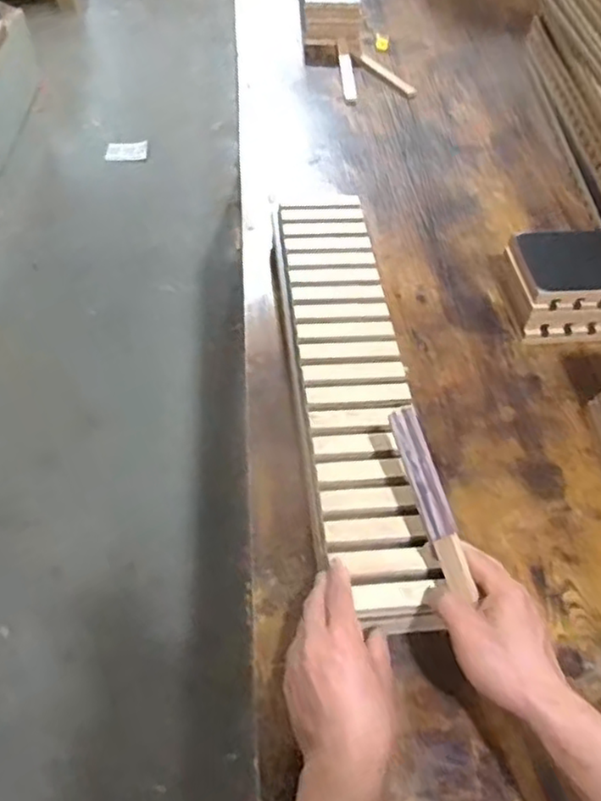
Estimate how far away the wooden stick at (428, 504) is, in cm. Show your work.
Endpoints: (399, 408), (466, 600)
Actual size ≈ 17.4 cm
Size in pixels = √((466 - 399)² + (600 - 408)²) = 203 px
Focal length ≈ 660 px
Distance = focal length × actual size / size in pixels = 660 × 17.4 / 203 = 56.6 cm
